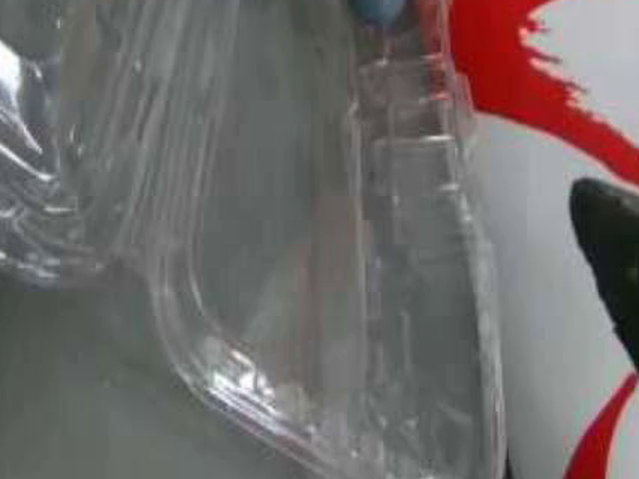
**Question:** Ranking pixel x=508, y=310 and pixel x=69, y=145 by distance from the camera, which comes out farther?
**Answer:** Pixel x=508, y=310 lies farther out.

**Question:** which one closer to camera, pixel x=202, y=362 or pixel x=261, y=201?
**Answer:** Pixel x=202, y=362 is closer to the camera.

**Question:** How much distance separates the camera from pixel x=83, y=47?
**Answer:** 6.2 inches from the camera.

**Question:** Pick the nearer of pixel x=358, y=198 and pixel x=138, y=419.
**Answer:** Looks like pixel x=138, y=419.

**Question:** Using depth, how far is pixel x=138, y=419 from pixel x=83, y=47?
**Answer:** It's about 2.5 inches.

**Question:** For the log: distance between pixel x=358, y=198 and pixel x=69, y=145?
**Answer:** Looks like 4.8 inches.

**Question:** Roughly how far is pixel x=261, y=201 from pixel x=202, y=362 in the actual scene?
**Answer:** Best guess: 2.0 inches.

